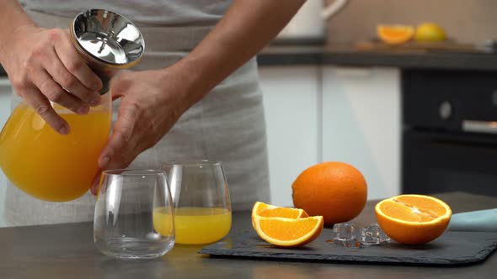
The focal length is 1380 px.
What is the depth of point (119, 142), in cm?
165.4
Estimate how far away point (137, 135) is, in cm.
171.7
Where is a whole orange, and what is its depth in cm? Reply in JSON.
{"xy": [330, 192], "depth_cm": 163.0}
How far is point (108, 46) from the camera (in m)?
1.54
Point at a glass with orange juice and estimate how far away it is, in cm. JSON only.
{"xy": [197, 202], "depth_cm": 156.0}
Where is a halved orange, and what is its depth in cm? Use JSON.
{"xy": [413, 218], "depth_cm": 153.2}
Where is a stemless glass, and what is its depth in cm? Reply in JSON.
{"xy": [134, 214], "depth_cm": 144.7}
